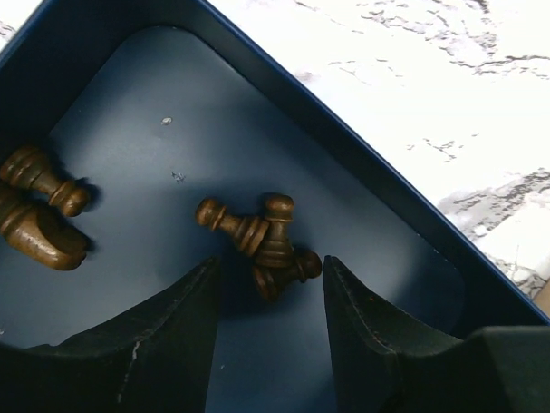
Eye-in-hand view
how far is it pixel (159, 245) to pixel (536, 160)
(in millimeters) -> Best guess: 169mm.
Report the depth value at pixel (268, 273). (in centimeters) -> I'd say 15.2cm.
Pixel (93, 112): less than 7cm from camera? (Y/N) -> N
